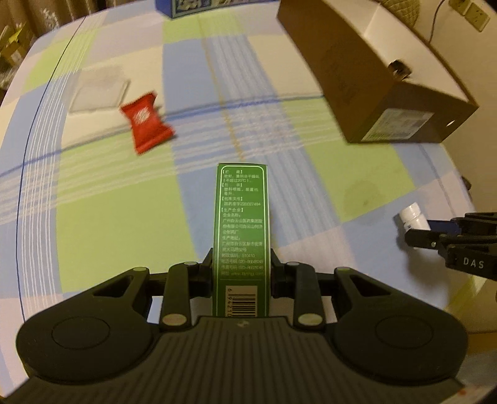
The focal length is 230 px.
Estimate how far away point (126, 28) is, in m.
0.327
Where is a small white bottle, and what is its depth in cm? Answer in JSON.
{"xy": [411, 216], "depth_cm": 19.7}
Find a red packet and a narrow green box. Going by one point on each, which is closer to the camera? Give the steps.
Red packet: at (151, 132), depth ≈ 22.9 cm
Narrow green box: at (242, 258), depth ≈ 11.8 cm
Comparison: 11.8 < 22.9
Closer: narrow green box
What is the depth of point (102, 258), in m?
0.185
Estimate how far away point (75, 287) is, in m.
0.169
